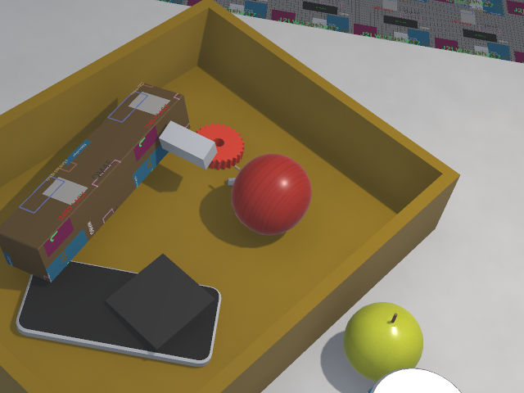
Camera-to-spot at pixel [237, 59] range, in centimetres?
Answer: 96.8 cm
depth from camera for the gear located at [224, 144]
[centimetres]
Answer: 92.7 cm
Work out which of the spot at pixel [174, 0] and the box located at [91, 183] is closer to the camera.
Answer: the box located at [91, 183]
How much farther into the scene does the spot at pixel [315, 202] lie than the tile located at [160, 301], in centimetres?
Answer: 12.0 cm
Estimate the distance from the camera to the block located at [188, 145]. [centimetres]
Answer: 85.5 cm
